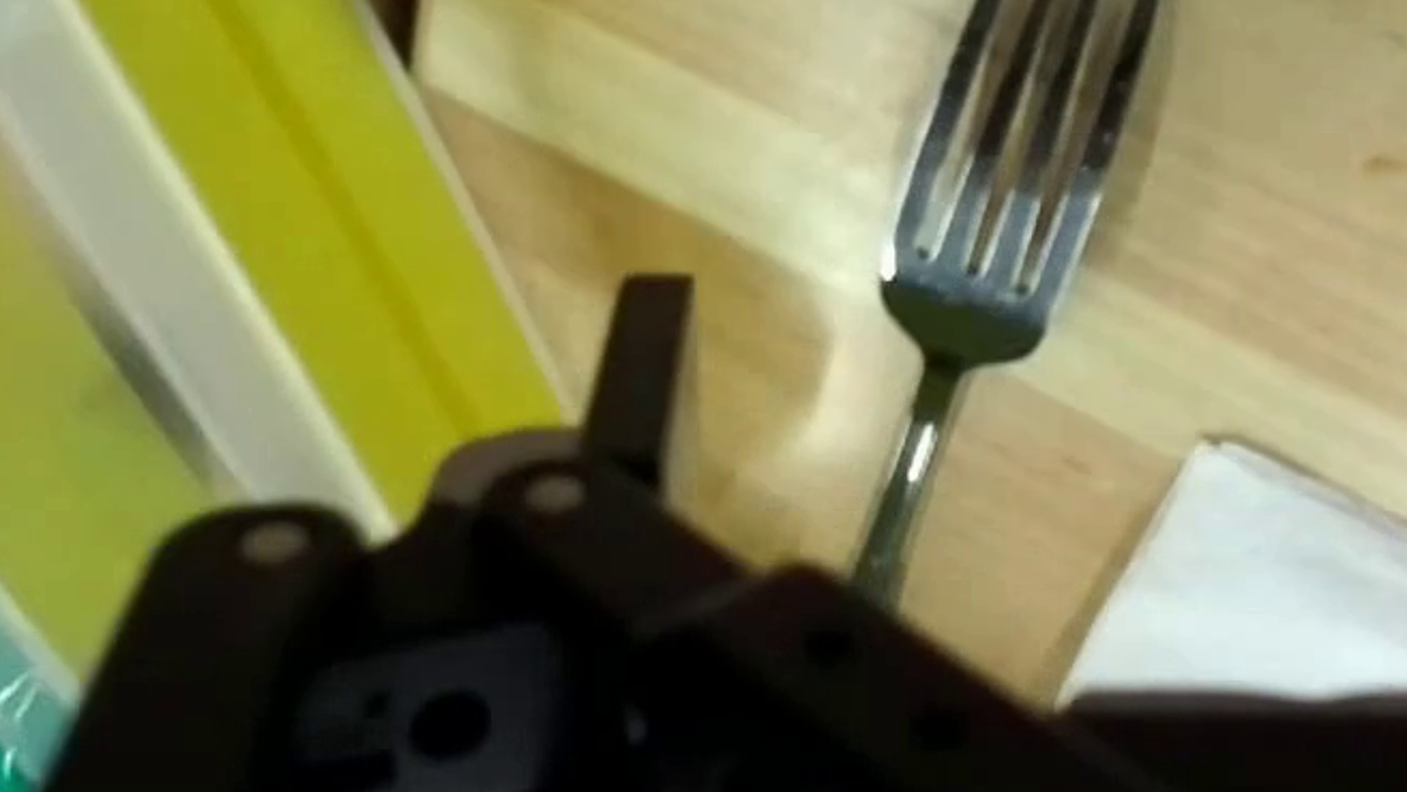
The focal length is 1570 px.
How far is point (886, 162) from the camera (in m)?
0.23
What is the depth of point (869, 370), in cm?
25.8
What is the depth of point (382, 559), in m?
0.11
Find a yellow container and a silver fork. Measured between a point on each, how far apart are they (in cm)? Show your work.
Yellow container: at (258, 121), depth ≈ 21.4 cm
Silver fork: at (976, 303), depth ≈ 23.0 cm
Difference in the image plane ≈ 10.2 cm
Depth difference = 23.0 - 21.4 = 1.6 cm
Total distance = √(difference in the image plane² + depth difference²) = √(10.2² + 1.6²) = 10.3 cm
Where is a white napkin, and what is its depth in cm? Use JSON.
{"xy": [1350, 582], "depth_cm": 24.3}
